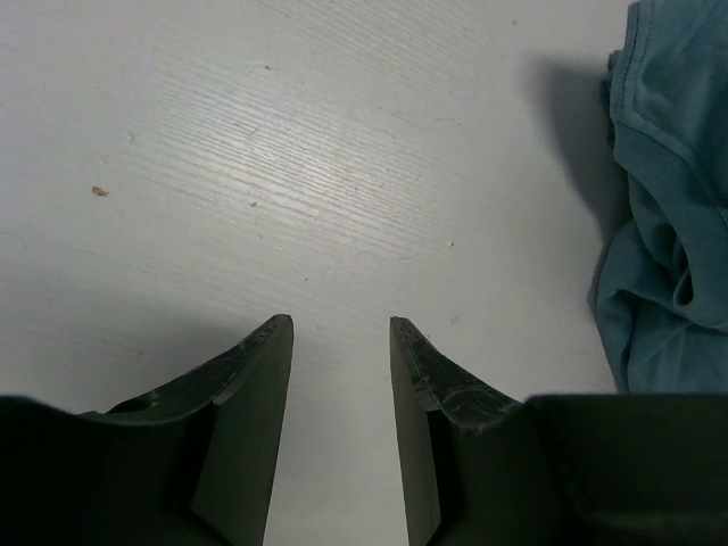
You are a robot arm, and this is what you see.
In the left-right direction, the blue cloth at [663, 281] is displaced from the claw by 19.5 centimeters right.
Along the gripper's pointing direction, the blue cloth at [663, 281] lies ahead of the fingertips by 9.1 centimeters.
